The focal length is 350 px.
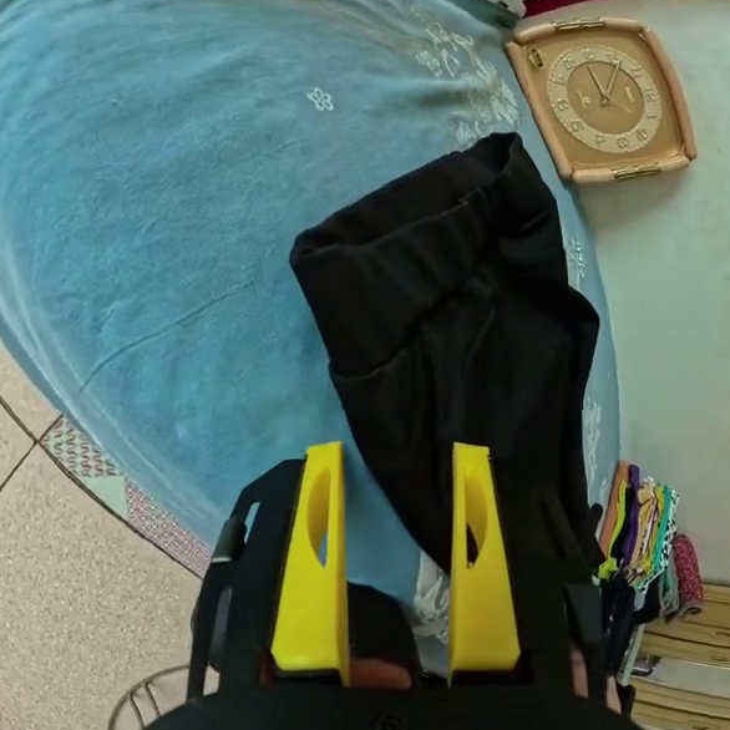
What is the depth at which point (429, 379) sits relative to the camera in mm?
344

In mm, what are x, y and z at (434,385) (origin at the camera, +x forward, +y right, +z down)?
(346, 68, 19)

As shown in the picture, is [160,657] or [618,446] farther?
[618,446]

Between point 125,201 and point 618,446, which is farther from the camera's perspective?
point 618,446

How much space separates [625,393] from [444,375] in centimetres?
156.7

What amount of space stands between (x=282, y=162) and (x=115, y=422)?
0.245 m

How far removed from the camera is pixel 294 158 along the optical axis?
0.293m

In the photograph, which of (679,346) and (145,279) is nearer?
(145,279)

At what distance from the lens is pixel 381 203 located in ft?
1.095

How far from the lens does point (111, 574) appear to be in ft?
2.344

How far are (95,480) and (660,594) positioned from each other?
2.793 metres

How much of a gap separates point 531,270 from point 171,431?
0.468 m

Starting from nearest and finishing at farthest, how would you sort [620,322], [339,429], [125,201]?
[125,201]
[339,429]
[620,322]

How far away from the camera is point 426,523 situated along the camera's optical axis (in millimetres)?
304

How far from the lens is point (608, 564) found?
1135mm

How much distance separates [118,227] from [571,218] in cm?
116.4

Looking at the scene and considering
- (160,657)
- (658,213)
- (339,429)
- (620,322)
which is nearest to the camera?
(339,429)

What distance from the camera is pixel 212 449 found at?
24.1cm

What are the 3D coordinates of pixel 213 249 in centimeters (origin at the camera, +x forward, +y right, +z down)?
(23.9, -10.6, -8.6)

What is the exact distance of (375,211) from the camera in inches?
12.82

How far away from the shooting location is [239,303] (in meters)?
0.249

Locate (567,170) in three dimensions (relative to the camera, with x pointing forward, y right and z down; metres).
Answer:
(0.913, 0.587, -0.639)

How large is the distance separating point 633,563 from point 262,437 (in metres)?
1.694
